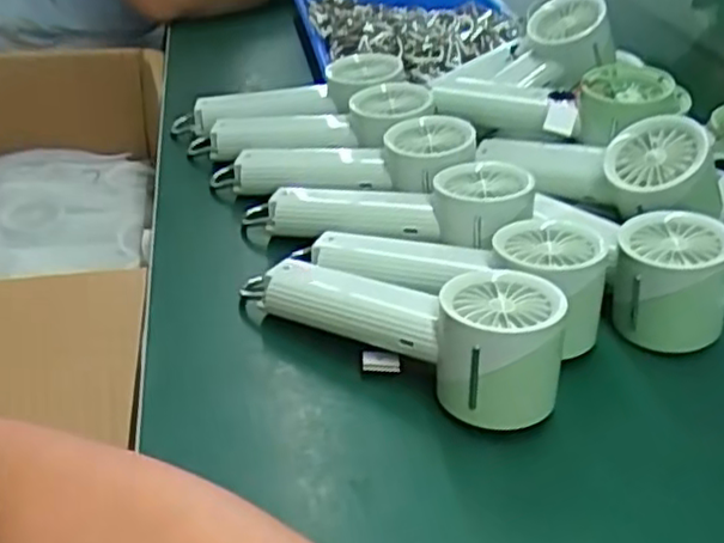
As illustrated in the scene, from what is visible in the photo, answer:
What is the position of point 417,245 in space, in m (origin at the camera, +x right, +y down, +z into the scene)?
(0.034, -0.016, 0.480)

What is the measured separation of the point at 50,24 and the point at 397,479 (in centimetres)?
86.3

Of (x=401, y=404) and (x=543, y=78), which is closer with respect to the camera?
(x=401, y=404)

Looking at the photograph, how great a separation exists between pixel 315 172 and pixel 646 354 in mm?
255

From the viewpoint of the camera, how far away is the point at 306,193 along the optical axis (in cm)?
54.4

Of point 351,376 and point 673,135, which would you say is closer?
point 351,376

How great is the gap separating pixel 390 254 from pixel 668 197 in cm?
17.4

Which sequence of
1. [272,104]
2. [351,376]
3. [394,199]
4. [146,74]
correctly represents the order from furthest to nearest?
[146,74]
[272,104]
[394,199]
[351,376]

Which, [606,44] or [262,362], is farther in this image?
[606,44]

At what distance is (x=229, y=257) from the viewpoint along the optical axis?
1.710ft

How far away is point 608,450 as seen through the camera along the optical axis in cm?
39.0

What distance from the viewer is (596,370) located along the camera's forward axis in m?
0.44

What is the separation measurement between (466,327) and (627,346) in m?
0.14

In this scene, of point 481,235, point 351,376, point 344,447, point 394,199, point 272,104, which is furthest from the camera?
point 272,104

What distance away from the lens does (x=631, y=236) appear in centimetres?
46.4

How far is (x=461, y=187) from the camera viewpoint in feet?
1.63

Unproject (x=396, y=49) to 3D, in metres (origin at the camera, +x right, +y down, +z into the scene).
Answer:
(0.032, -0.203, 0.718)

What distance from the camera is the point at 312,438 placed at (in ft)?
1.29

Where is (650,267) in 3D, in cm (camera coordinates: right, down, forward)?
(16.1, -0.2, 43.8)

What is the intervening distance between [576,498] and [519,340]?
7.8cm

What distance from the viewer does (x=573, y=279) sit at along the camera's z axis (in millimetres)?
414

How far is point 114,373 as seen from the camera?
55.0 centimetres

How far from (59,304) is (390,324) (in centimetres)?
24.5
